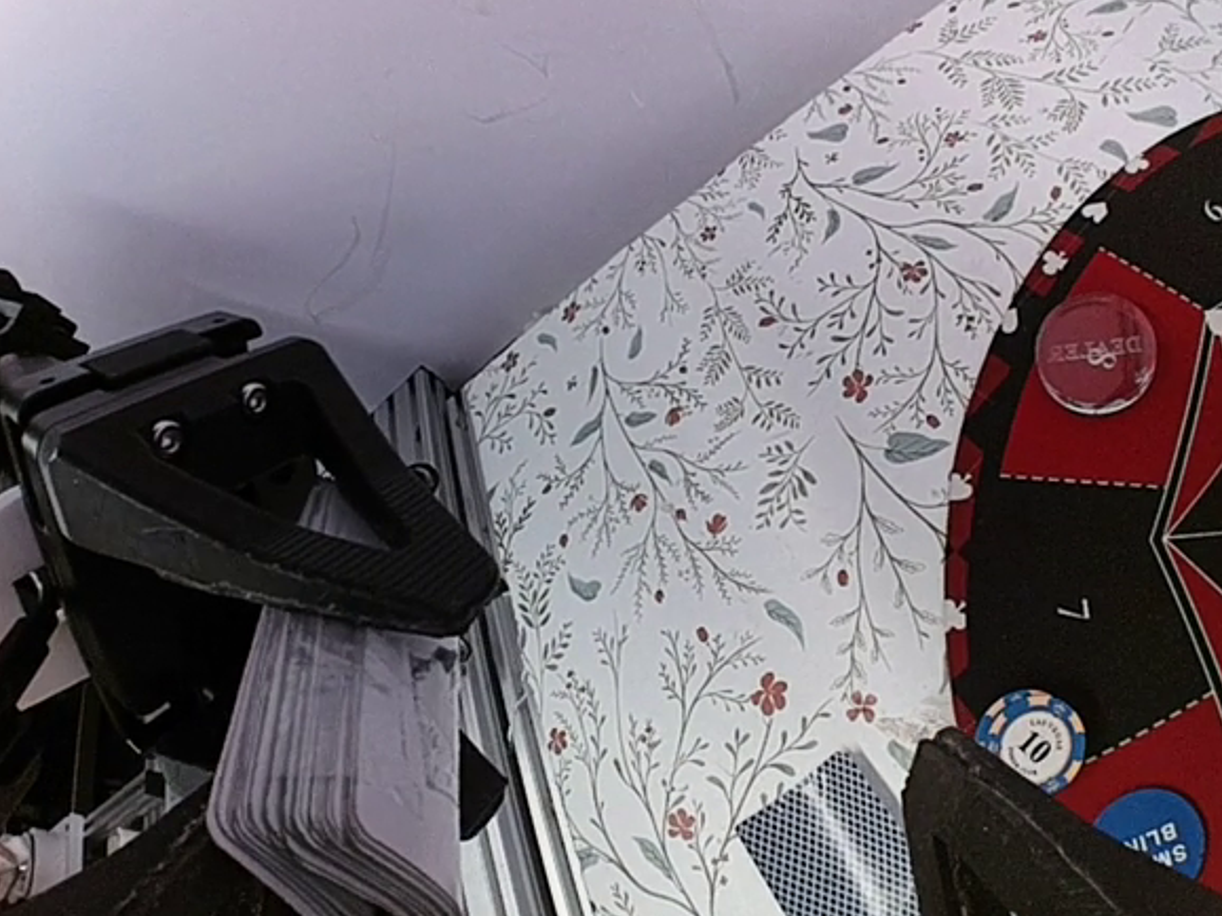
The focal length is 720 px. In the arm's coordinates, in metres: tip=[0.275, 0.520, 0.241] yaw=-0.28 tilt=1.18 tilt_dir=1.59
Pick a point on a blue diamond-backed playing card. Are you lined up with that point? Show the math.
Blue diamond-backed playing card: pixel (828, 845)
Spot straight below the gripper: (937, 814)
Gap right in the image: about -0.050 m
Gap up in the image: about -0.004 m
Image right, in the arm's axes = (cos(yaw), sin(yaw)) = (cos(-0.28), sin(-0.28)) = (0.961, -0.276)
Image up, in the arm's axes = (-sin(yaw), cos(yaw)) = (0.276, 0.961)
Move = gap right * image right + gap up * image up = -0.050 * (0.961, -0.276) + (-0.004) * (0.276, 0.961) = (-0.049, 0.010) m
Goal = tip + move = (0.275, 0.520) + (-0.049, 0.010) = (0.226, 0.530) m
Distance to move = sqrt((-0.049)^2 + 0.010^2) = 0.050 m
Lined up (within 0.02 m)? 0.050 >= 0.02, so no
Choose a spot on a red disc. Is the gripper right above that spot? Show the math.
Red disc: pixel (1094, 342)
Spot straight below the gripper: (937, 814)
Gap right in the image: about 0.127 m
Gap up in the image: about 0.176 m
Image right, in the arm's axes = (cos(yaw), sin(yaw)) = (cos(-0.28), sin(-0.28)) = (0.961, -0.276)
Image up, in the arm's axes = (-sin(yaw), cos(yaw)) = (0.276, 0.961)
Move = gap right * image right + gap up * image up = 0.127 * (0.961, -0.276) + 0.176 * (0.276, 0.961) = (0.171, 0.134) m
Goal = tip + move = (0.275, 0.520) + (0.171, 0.134) = (0.446, 0.654) m
Distance to move = sqrt(0.171^2 + 0.134^2) = 0.217 m
Lined up (within 0.02 m)? 0.217 >= 0.02, so no
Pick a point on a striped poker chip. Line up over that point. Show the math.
Striped poker chip: pixel (1028, 729)
Spot straight below the gripper: (937, 814)
Gap right in the image: about 0.044 m
Gap up in the image: about 0.023 m
Image right, in the arm's axes = (cos(yaw), sin(yaw)) = (cos(-0.28), sin(-0.28)) = (0.961, -0.276)
Image up, in the arm's axes = (-sin(yaw), cos(yaw)) = (0.276, 0.961)
Move = gap right * image right + gap up * image up = 0.044 * (0.961, -0.276) + 0.023 * (0.276, 0.961) = (0.049, 0.010) m
Goal = tip + move = (0.275, 0.520) + (0.049, 0.010) = (0.324, 0.530) m
Distance to move = sqrt(0.049^2 + 0.010^2) = 0.050 m
Lined up already (within 0.02 m)? 0.050 >= 0.02, so no
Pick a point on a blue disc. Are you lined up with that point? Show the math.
Blue disc: pixel (1151, 822)
Spot straight below the gripper: (937, 814)
Gap right in the image: about 0.085 m
Gap up in the image: about -0.027 m
Image right, in the arm's axes = (cos(yaw), sin(yaw)) = (cos(-0.28), sin(-0.28)) = (0.961, -0.276)
Image up, in the arm's axes = (-sin(yaw), cos(yaw)) = (0.276, 0.961)
Move = gap right * image right + gap up * image up = 0.085 * (0.961, -0.276) + (-0.027) * (0.276, 0.961) = (0.074, -0.049) m
Goal = tip + move = (0.275, 0.520) + (0.074, -0.049) = (0.349, 0.471) m
Distance to move = sqrt(0.074^2 + (-0.049)^2) = 0.089 m
Lined up (within 0.02 m)? 0.089 >= 0.02, so no
